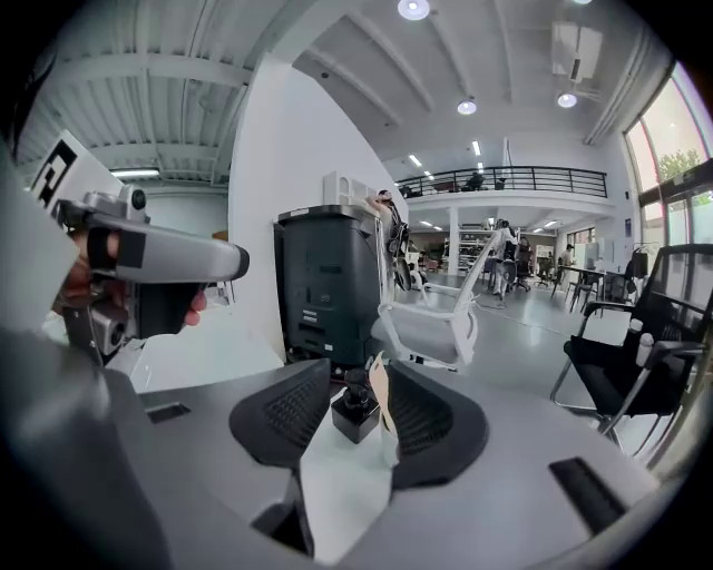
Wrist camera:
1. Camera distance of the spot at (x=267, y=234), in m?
Roughly 0.89 m from the viewpoint.
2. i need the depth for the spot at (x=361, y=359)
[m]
About 0.90 m from the camera.
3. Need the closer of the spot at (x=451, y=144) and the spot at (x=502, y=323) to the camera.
The spot at (x=502, y=323) is closest.
